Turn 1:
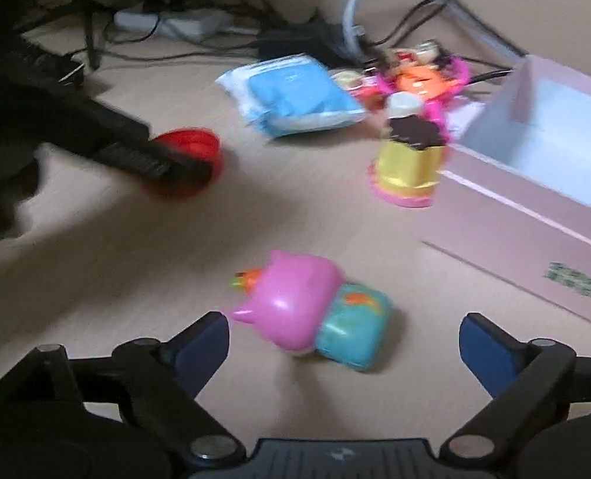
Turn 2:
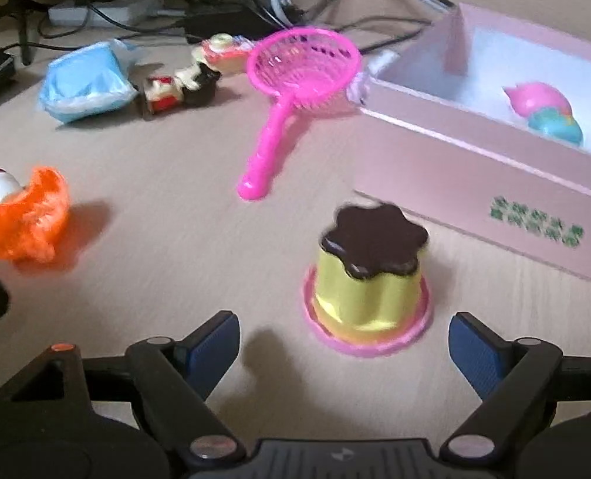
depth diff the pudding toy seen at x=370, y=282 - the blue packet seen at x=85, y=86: -123 mm
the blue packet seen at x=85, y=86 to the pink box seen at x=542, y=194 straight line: 297 mm
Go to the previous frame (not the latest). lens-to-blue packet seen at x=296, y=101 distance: 310 mm
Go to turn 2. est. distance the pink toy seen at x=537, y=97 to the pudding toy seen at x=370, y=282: 216 mm
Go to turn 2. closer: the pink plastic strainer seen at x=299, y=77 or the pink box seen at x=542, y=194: the pink box
